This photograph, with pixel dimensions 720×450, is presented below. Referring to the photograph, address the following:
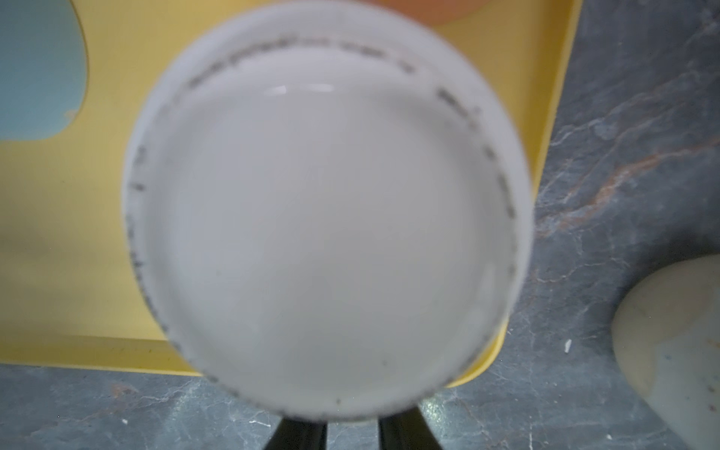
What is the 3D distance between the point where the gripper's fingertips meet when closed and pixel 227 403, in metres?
0.14

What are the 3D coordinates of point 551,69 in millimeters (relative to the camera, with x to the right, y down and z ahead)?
(78, -56, 98)

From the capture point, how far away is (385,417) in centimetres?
6.7

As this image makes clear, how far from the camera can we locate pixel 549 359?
0.15 metres

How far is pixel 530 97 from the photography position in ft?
0.35

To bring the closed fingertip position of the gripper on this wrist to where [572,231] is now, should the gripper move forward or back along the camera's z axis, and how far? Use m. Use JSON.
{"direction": "forward", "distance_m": 0.033}

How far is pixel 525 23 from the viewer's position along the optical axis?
10.1 centimetres

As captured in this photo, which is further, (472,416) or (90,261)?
(472,416)

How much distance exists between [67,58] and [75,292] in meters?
0.12

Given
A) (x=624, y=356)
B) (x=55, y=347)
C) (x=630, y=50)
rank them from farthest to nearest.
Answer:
1. (x=55, y=347)
2. (x=624, y=356)
3. (x=630, y=50)

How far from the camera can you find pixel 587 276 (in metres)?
0.13

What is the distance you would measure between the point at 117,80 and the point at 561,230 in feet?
0.73

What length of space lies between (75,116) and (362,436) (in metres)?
0.24

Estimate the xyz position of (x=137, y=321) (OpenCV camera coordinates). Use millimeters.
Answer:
(-131, 56, 153)

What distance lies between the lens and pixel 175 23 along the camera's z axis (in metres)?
0.10

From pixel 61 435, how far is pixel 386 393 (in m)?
0.29

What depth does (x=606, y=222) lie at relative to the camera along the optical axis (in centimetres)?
12.6

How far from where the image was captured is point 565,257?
0.13 m

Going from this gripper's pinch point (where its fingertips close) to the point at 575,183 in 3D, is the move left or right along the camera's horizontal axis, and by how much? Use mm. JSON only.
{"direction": "right", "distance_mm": 109}

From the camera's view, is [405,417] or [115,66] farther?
[115,66]

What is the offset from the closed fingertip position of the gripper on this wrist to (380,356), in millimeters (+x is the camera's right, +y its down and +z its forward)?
(7, -23, -39)

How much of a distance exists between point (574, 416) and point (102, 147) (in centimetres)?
31.0

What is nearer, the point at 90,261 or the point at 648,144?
the point at 648,144

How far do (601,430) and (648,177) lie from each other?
0.518 ft

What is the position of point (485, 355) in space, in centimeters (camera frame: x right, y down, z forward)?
(7.2, 6.6, 13.4)

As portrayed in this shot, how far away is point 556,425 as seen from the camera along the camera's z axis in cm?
16.7

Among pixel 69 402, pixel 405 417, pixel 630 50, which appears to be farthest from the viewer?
pixel 69 402
